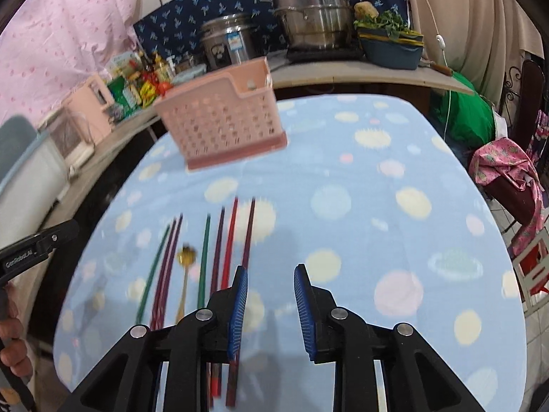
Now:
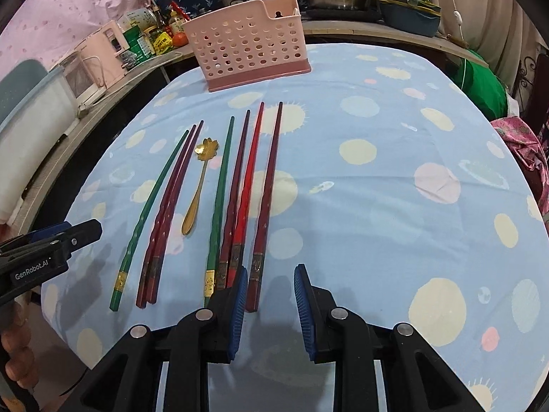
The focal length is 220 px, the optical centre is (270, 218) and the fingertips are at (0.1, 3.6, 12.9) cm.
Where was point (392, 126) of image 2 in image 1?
[362, 228]
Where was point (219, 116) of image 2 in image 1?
[197, 210]
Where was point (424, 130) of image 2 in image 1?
[395, 227]
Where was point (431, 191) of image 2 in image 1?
[390, 306]
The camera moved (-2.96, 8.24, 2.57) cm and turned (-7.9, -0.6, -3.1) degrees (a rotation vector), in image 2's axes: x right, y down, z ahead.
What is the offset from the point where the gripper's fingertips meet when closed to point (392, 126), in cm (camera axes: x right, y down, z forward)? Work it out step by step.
In image 1: (362, 228)
Lens distortion: too large to triangulate
Estimated depth ≈ 19.1 cm
Right of the camera ≈ 12.9 cm
Down from the camera ≈ -9.6 cm
Offset = (right, down, depth) - fingertips = (12.9, -9.6, 19.1) - (0.1, 3.6, 12.9) = (12.8, -13.2, 6.2) cm
Between the fingers? no
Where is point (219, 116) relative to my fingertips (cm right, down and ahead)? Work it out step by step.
In image 1: (197, 210)
Lens distortion: too large to triangulate
Estimated depth ≈ 27.2 cm
Right of the camera ≈ -6.9 cm
Down from the camera ≈ -13.9 cm
Offset = (right, down, depth) - fingertips = (-6.9, -13.9, 27.2) - (0.1, 3.6, 12.9) = (-7.0, -17.5, 14.3) cm
Between the fingers? no
